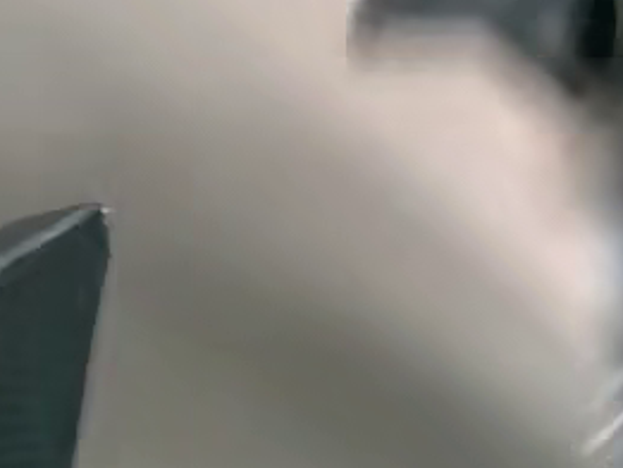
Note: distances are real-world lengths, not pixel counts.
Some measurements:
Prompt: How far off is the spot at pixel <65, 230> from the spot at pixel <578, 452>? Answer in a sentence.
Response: The distance from the spot at pixel <578, 452> to the spot at pixel <65, 230> is 220 mm.

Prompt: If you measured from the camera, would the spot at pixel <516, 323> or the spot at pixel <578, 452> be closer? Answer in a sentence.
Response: From the camera's viewpoint, the closer of the spot at pixel <516, 323> and the spot at pixel <578, 452> is the spot at pixel <578, 452>.

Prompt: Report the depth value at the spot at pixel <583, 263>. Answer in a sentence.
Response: The spot at pixel <583, 263> is at a depth of 392 mm.

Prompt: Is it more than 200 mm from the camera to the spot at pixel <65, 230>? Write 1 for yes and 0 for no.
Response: 0

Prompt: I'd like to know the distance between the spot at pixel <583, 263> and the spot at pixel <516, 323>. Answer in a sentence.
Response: Going straight from the spot at pixel <583, 263> to the spot at pixel <516, 323> covers 88 mm.

